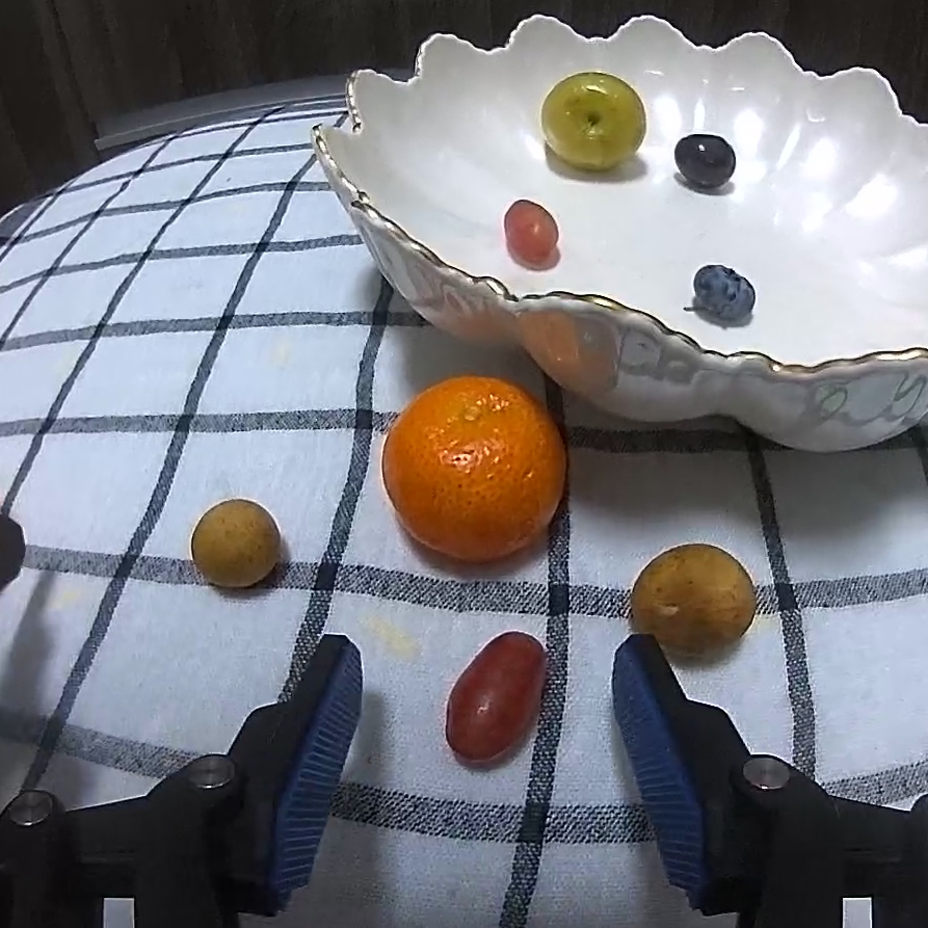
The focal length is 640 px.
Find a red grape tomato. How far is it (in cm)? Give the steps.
Position in the image: (495, 695)
Edges: (451, 690), (541, 708)
Apparent size = √((541 - 451)² + (708 - 690)²) = 92 px
Actual size ≈ 1.9 cm
Distance from the camera = focal length × actual size / apparent size = 640 × 1.9 / 92 = 13.2 cm
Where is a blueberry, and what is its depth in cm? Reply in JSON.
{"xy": [723, 290], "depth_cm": 19.5}
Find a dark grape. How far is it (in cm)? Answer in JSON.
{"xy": [705, 160], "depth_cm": 25.2}
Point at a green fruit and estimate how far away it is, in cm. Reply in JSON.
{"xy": [593, 118], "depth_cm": 24.7}
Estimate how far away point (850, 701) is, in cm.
13.0
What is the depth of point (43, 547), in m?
0.165
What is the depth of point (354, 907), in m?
0.109
